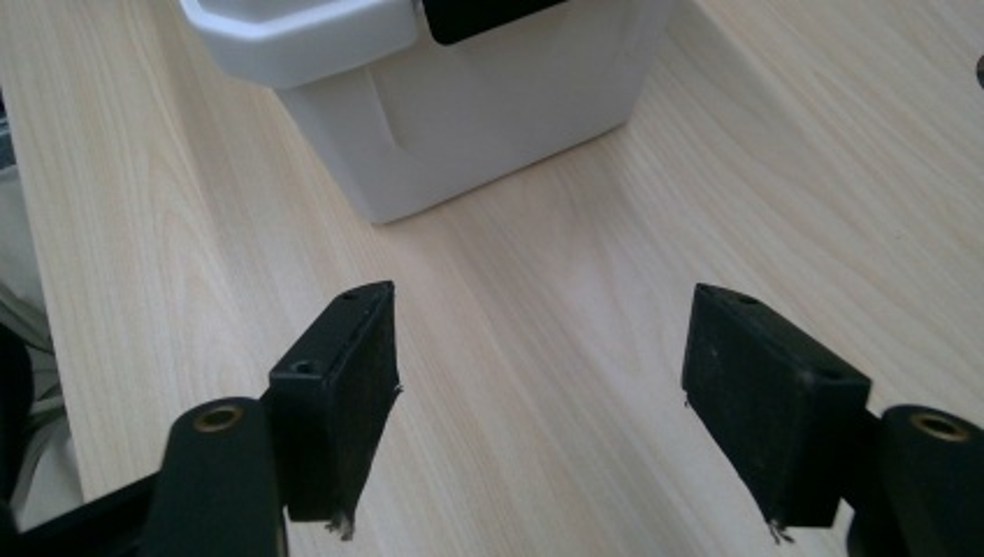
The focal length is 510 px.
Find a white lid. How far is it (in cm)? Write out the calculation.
Location: (281, 42)
Edge pixels: (205, 44), (411, 44)
Size in the image = 411 - 205 = 206 px
Real size ~ 5.6 cm
Distance = focal length * real size / size in the image = 510 * 5.6 / 206 = 13.9 cm
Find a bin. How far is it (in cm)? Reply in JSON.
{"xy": [439, 91], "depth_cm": 18.3}
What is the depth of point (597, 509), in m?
0.207
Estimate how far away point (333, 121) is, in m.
0.172
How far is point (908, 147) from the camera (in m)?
0.269
